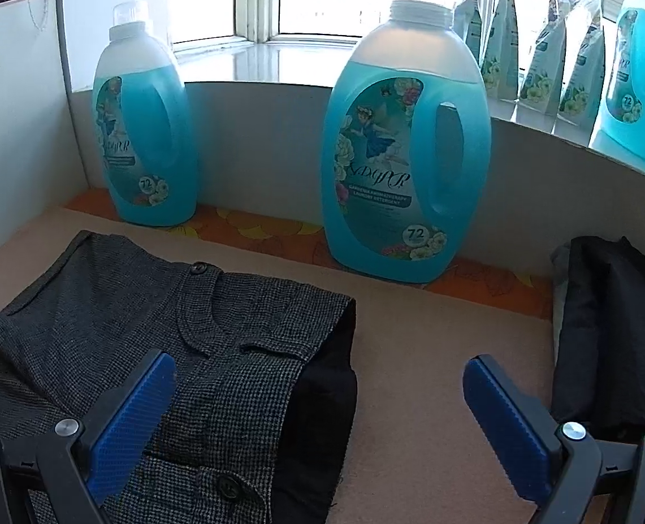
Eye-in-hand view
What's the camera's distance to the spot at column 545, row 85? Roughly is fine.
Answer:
About 355 mm
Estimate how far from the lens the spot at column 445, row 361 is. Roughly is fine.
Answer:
About 276 mm
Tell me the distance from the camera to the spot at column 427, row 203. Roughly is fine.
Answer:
About 297 mm
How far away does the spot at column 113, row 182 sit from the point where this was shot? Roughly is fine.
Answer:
About 396 mm
